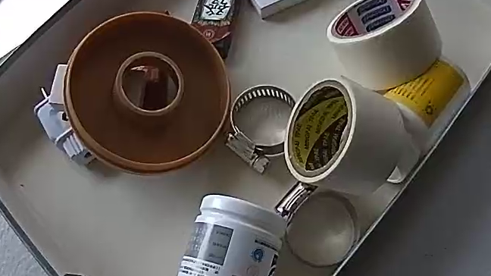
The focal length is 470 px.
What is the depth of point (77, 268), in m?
0.215
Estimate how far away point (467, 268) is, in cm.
21.6
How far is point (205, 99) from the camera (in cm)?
23.0
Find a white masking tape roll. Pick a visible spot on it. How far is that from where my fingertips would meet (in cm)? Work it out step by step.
Where the fingertips would meet: pixel (295, 273), depth ≈ 12.9 cm
White masking tape roll: pixel (384, 38), depth ≈ 20.2 cm
Ahead = object depth - fingertip depth = 20.2 - 12.9 = 7.3 cm
Right of the fingertips ≈ 4.0 cm
Down from the fingertips ≈ -8.4 cm
Distance = √(ahead² + right² + down²) = √(7.3² + 4.0² + (-8.4)²) = 11.8 cm
